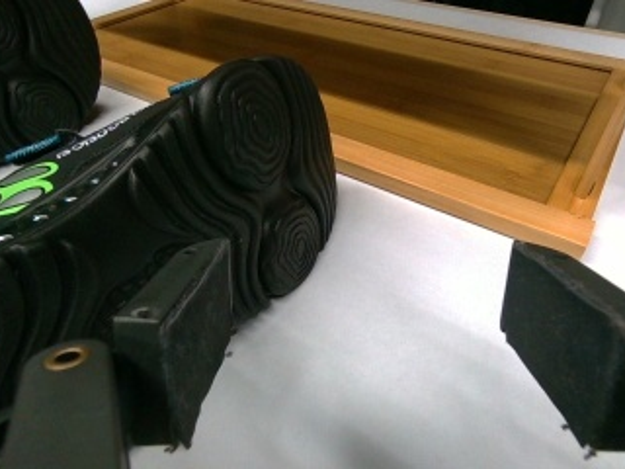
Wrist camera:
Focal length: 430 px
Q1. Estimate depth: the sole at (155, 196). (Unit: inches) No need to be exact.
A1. 5 inches.

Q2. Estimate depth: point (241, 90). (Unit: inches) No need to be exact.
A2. 5 inches.

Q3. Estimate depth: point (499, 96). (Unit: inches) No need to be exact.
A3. 11 inches.

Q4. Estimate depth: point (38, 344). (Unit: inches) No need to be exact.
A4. 4 inches.

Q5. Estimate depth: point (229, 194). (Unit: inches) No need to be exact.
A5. 5 inches.

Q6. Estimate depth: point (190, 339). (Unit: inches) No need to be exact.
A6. 3 inches.

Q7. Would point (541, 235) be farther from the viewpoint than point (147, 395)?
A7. Yes.

